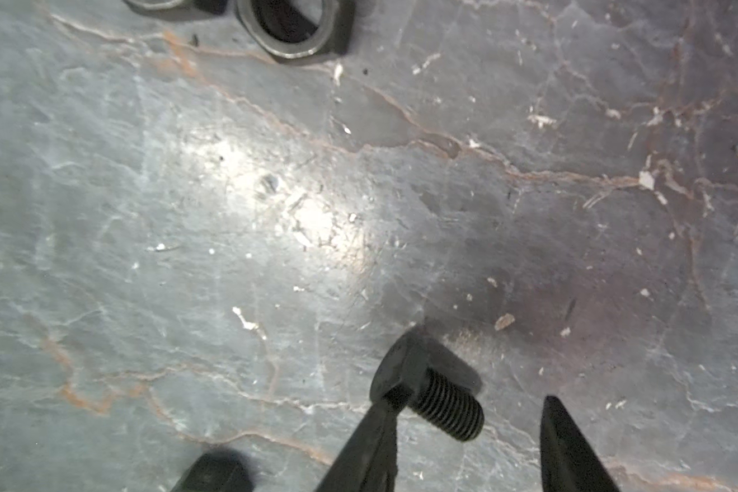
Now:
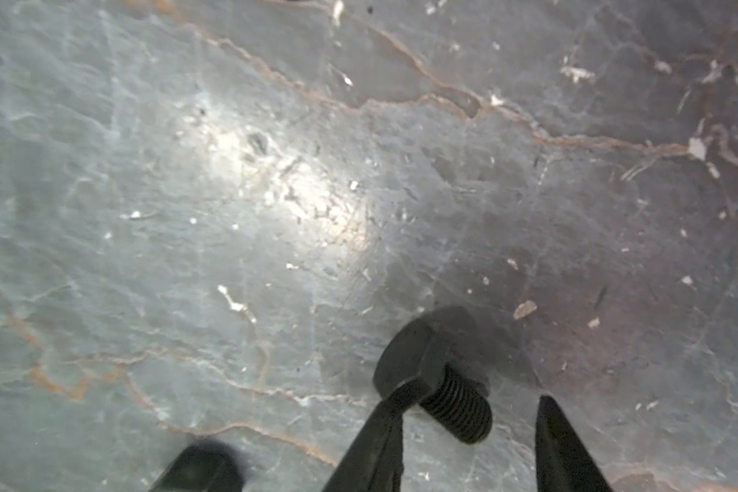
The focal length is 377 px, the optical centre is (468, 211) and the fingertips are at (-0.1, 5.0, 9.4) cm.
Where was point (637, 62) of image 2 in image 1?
[592, 110]
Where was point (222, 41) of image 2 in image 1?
[239, 99]
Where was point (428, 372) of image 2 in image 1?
[409, 378]
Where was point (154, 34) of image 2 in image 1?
[181, 95]
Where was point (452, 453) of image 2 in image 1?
[443, 453]
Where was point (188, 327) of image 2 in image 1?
[205, 345]
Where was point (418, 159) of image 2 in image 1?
[408, 194]
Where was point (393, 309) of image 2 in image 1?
[388, 324]
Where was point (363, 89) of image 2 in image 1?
[360, 136]
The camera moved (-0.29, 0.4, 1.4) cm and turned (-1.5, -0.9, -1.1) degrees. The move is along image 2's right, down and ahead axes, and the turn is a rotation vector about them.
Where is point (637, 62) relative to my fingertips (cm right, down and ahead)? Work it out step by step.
In image 1: (592, 110)
Lens distortion: small
With the camera's turn undone = (592, 110) rotated by (1.5, 0.9, 1.1) degrees = (602, 101)
Parallax in y = 101 - 62 = 39 px
Pixels from centre = 101 - 211 = -110 px
Depth = (focal length · move down - pixels from centre · move ahead) / parallax = (377 · 0.4 - (-110) · 1.4) / 39 = (150.8 - (-154)) / 39 = 304.8 / 39 = 7.8 cm
Right of the camera ≈ 3.5 cm
Down from the camera ≈ -2.9 cm
Offset = (right, down, depth) - fingertips = (3.5, -2.9, 7.8) - (-0.1, 5.0, 9.4) = (3.6, -7.9, -1.6) cm
Would closing now pinch that exact spot? no
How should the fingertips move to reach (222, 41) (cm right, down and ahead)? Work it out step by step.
In image 1: (239, 99)
Lens distortion: small
With the camera's turn undone = (239, 99) rotated by (1.5, 0.9, 1.1) degrees = (247, 85)
Parallax in y = 85 - 41 = 44 px
Pixels from centre = 85 - 211 = -126 px
Depth = (focal length · move down - pixels from centre · move ahead) / parallax = (377 · 0.4 - (-126) · 1.4) / 44 = (150.8 - (-176.4)) / 44 = 327.2 / 44 = 7.4 cm
Right of the camera ≈ -4.9 cm
Down from the camera ≈ -3.1 cm
Offset = (right, down, depth) - fingertips = (-4.9, -3.1, 7.4) - (-0.1, 5.0, 9.4) = (-4.8, -8.1, -2.0) cm
Would closing now pinch that exact spot? no
